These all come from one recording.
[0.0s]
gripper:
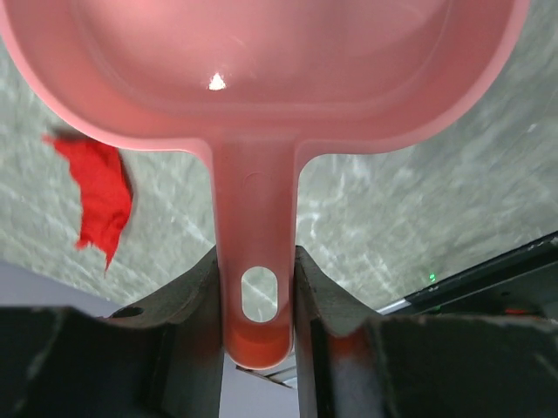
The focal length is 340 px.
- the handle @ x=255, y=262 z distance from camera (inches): 4.4
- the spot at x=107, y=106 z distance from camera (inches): 4.2
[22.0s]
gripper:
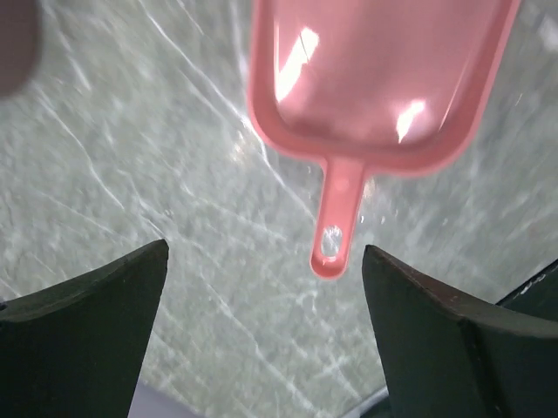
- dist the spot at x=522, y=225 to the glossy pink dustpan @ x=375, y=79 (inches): 5.8
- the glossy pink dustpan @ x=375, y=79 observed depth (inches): 8.7
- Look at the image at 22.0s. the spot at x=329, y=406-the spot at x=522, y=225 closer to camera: spot at x=522, y=225
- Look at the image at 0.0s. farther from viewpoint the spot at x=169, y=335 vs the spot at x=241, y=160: spot at x=241, y=160
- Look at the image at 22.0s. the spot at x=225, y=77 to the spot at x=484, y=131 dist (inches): 7.0
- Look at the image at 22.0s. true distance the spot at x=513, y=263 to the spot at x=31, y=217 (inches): 17.2
